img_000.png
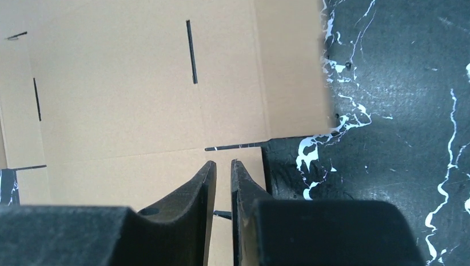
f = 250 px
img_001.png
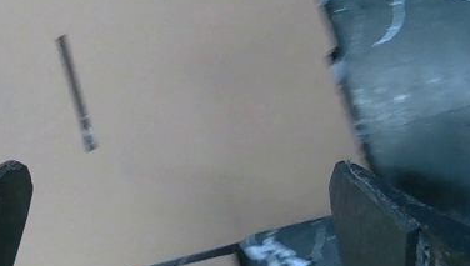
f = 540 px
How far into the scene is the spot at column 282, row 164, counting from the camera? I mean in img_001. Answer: From the look of it, the spot at column 282, row 164 is 23.0 cm from the camera.
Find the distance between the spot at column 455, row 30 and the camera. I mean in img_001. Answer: The distance from the camera to the spot at column 455, row 30 is 20.8 cm.
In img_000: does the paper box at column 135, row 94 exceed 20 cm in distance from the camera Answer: yes
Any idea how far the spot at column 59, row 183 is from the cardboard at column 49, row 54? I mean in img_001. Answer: The spot at column 59, row 183 and the cardboard at column 49, row 54 sit about 6.6 cm from each other.
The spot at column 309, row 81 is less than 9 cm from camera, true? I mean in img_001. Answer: no
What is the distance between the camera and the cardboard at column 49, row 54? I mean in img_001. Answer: Relative to the camera, the cardboard at column 49, row 54 sits at a depth of 27.2 cm.
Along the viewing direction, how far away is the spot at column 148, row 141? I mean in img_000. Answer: Along the camera's viewing axis, the spot at column 148, row 141 is 25.8 cm out.
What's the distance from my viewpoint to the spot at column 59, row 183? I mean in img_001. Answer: The camera sees the spot at column 59, row 183 at a depth of 26.9 cm.
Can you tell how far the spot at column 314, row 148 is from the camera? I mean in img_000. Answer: The spot at column 314, row 148 sits 19.0 cm from the camera.
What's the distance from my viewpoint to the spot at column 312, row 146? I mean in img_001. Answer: The z-distance from the camera to the spot at column 312, row 146 is 22.6 cm.
